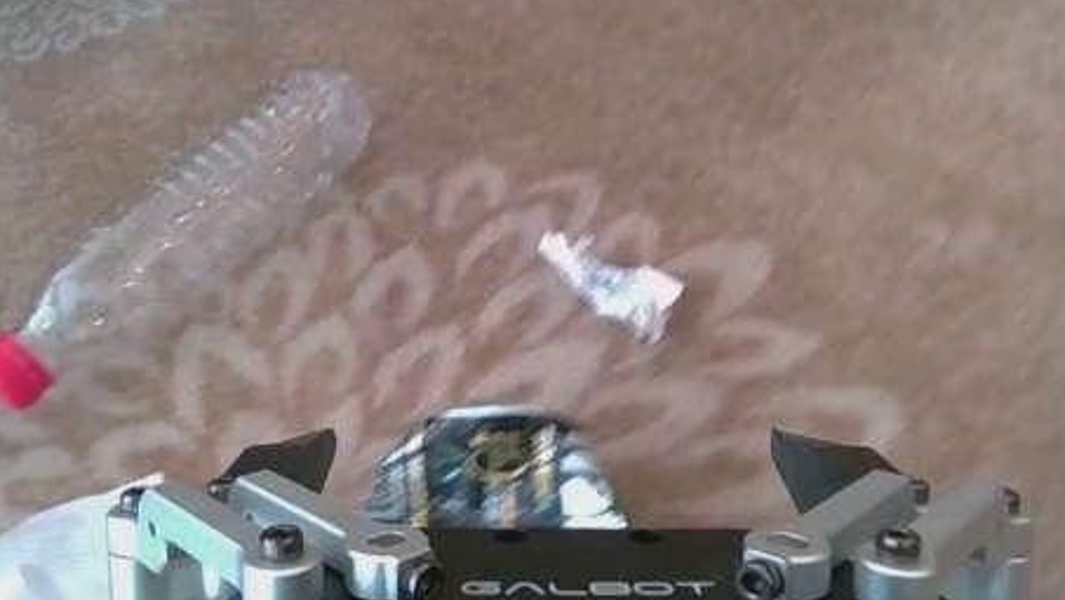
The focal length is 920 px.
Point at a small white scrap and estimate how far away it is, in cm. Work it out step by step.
Position in the image: (640, 295)
Edges: (539, 249), (669, 314)
Apparent span = √((669 − 539)² + (314 − 249)²) = 145 px
True span ≈ 6.3 cm
Depth = focal length × true span ÷ apparent span = 920 × 6.3 ÷ 145 = 40.0 cm
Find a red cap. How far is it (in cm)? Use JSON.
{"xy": [8, 370], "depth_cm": 38.1}
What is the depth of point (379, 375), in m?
0.402
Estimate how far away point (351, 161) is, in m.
0.518
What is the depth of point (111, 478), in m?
0.384
